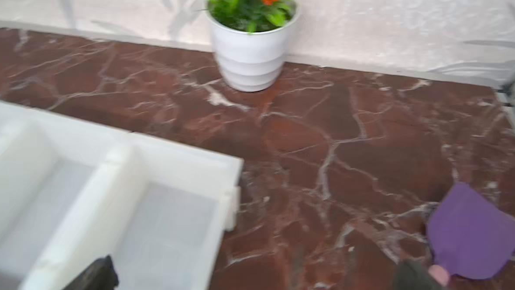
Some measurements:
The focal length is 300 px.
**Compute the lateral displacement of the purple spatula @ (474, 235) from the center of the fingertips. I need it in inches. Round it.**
I'd say 9 in to the right.

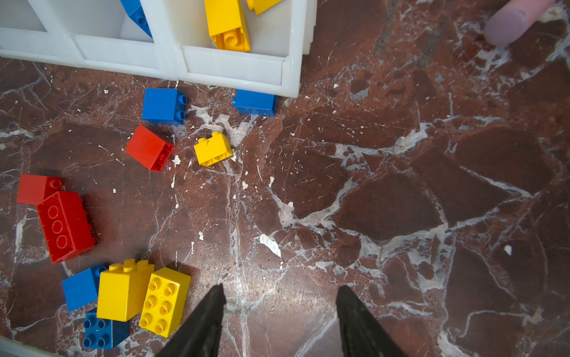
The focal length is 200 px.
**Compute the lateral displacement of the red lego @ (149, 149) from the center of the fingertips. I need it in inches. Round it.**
I'd say 5 in to the left.

